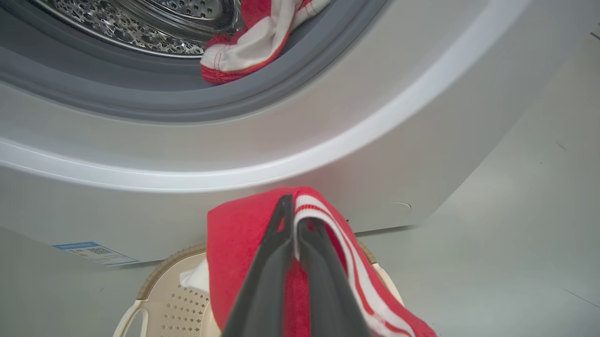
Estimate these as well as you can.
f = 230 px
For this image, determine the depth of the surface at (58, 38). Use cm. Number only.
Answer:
18
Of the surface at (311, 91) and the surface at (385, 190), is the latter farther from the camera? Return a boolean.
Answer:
true
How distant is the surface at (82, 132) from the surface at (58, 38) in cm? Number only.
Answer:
9
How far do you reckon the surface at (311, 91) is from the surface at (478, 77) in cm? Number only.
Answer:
13
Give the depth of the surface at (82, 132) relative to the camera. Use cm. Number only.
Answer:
18
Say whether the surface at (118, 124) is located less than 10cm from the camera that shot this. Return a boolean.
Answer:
false
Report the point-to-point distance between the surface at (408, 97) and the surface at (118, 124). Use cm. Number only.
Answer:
24
